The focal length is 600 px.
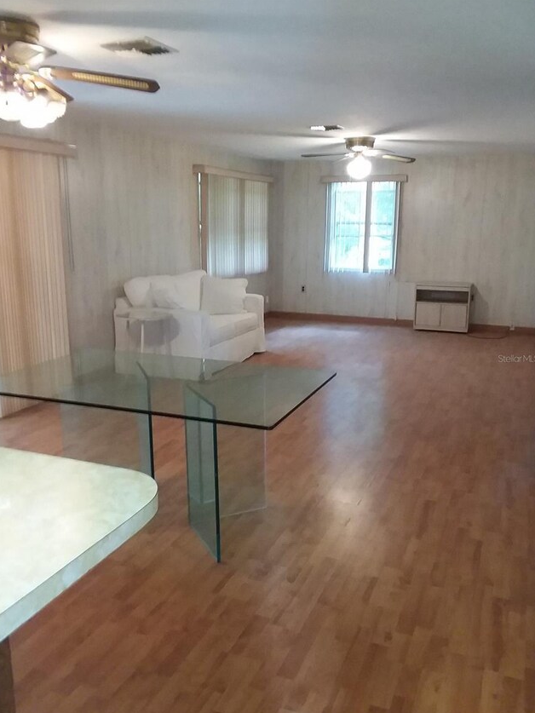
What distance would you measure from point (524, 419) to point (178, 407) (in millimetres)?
2969

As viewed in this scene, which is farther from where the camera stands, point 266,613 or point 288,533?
point 288,533

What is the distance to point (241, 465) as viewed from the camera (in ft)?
10.8

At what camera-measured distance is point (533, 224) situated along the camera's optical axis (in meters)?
7.55

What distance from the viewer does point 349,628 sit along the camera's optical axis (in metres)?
2.22

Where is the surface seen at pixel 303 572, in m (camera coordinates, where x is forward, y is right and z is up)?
(2.57, 0.16, -0.92)

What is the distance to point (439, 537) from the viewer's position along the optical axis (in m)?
2.83

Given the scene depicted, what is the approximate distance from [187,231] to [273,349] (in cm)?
165

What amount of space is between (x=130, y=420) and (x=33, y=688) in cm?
251

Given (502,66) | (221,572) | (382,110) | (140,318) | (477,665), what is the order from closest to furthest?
(477,665) < (221,572) < (502,66) < (382,110) < (140,318)

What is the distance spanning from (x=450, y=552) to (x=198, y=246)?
5.06 meters

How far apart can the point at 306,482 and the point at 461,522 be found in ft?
2.88

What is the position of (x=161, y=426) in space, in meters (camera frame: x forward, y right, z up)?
(4.34, -0.77, -0.50)

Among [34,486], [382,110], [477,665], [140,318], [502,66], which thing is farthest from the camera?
[140,318]

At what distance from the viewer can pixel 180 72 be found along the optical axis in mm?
3245

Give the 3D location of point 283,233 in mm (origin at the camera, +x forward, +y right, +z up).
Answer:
(8864, 232, 1812)

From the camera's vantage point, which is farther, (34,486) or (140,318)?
(140,318)

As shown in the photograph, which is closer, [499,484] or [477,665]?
[477,665]

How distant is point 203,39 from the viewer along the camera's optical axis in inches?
104

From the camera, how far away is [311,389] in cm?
278

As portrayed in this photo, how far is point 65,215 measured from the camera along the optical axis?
4892mm

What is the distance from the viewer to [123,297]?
5.65 meters

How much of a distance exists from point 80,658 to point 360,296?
7039mm
